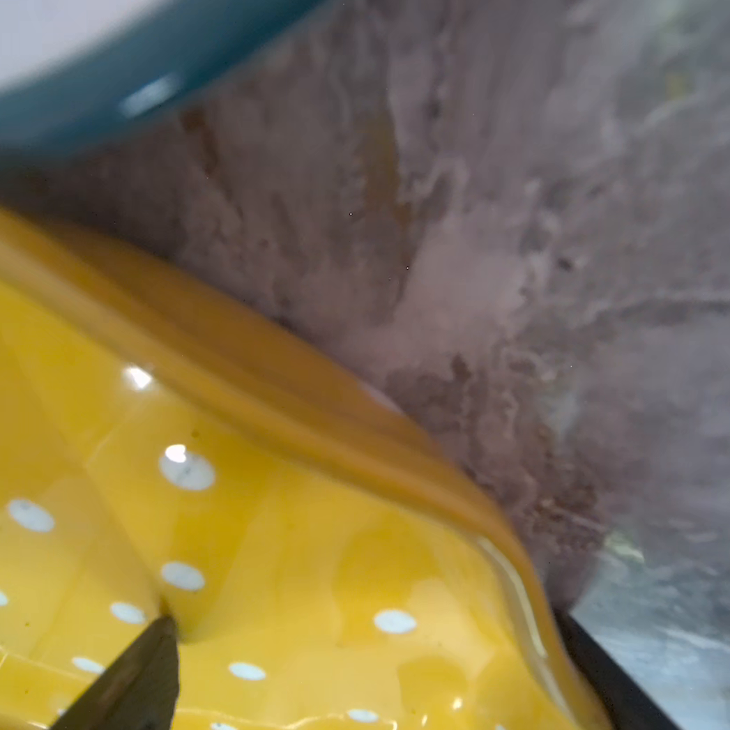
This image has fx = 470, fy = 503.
- Please report the left/right offset of the yellow plate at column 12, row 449 from the gripper. Answer in cm. No need to be exact. Don't use digits.
- five centimetres to the left
- Figure out if the end effector must move up or down in its own image frame to point at the yellow plate.
- up
